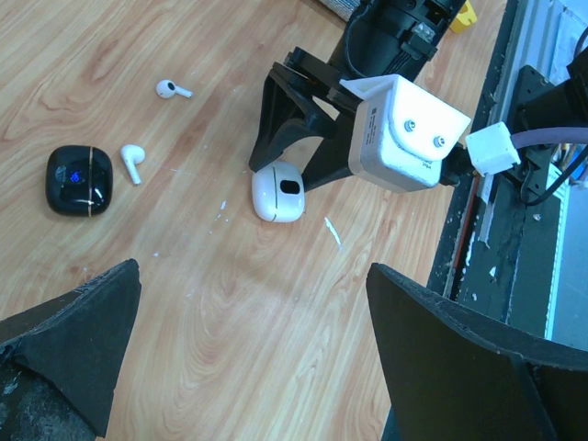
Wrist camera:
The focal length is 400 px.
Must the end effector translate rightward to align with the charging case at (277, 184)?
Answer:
Yes
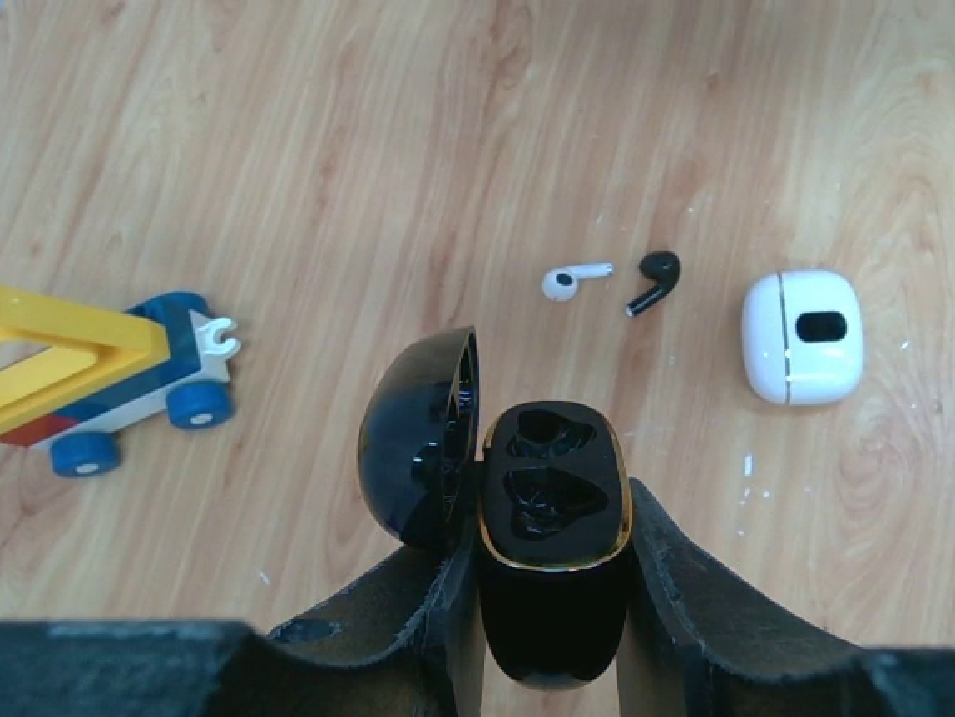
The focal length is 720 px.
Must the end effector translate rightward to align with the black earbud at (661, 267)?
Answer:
Yes
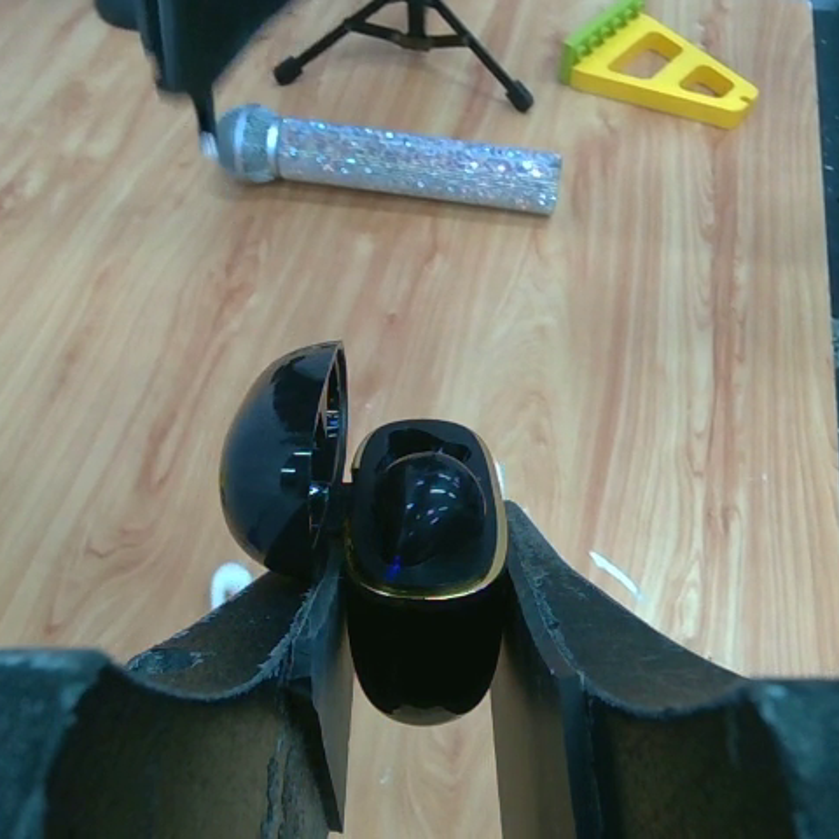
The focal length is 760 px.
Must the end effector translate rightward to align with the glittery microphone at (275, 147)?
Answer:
No
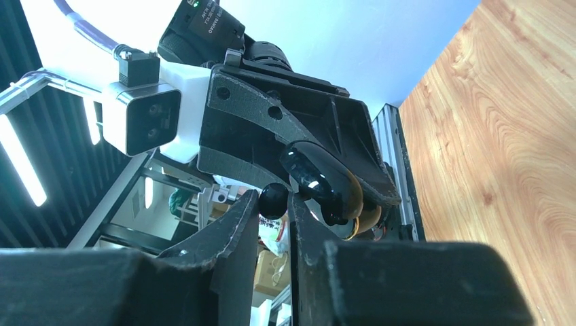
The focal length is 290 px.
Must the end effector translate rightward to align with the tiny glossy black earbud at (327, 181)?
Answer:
Yes
